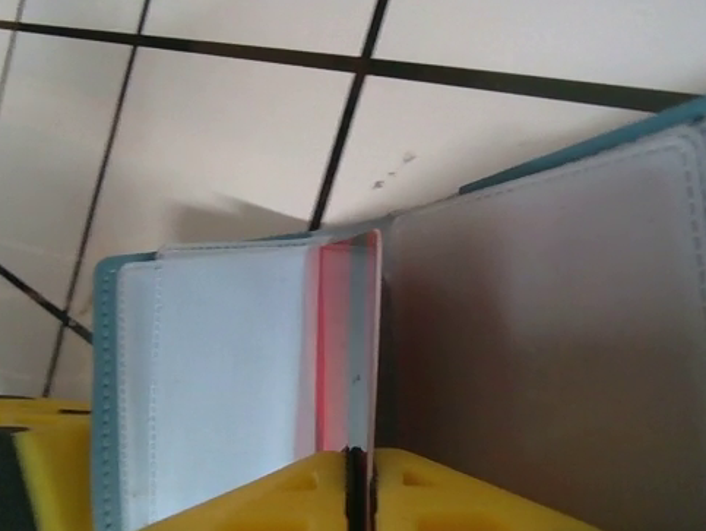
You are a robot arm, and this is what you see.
Does the red card at pixel <347, 337> lie beyond 7.8 centimetres of the camera?
A. Yes B. No
Answer: A
Find the distance between point <8, 467> and the camera.
A. 6.8 centimetres B. 13.1 centimetres
Answer: B
does point <43, 246> sit closer to the lens than point <139, 394> does
A. No B. Yes
Answer: A
Estimate how far from the lens point <72, 196> is.
A. 20.9 centimetres B. 10.6 centimetres
Answer: A
